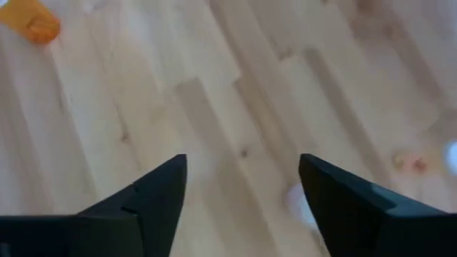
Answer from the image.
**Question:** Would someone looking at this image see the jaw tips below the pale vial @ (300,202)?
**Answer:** No.

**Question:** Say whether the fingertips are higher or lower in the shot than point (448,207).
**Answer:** The fingertips are higher in the shot.

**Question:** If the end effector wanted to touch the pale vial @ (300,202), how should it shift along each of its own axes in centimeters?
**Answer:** Estimate: 5.9 cm to the right, 9.0 cm down and 8.7 cm forward.

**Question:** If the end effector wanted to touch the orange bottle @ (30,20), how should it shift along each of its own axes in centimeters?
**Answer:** Estimate: 20.0 cm to the left, 7.4 cm up and 14.7 cm forward.

